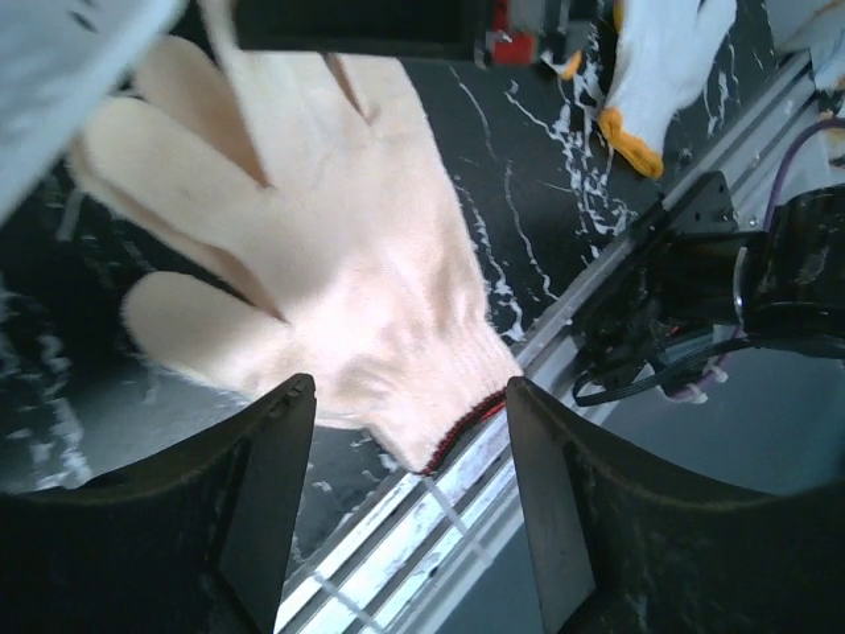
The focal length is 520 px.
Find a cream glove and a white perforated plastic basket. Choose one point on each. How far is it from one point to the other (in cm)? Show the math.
Cream glove: pixel (318, 204), depth ~ 20.8 cm
White perforated plastic basket: pixel (66, 49), depth ~ 16.9 cm
Offset in the image plane ~ 8.7 cm
Depth offset = 20.8 - 16.9 = 3.9 cm
Distance = sqrt(offset in the image plane**2 + depth offset**2) = sqrt(8.7**2 + 3.9**2) = 9.5 cm
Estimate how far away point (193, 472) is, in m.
0.08
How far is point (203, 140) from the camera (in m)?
0.19
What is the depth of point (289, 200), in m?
0.20
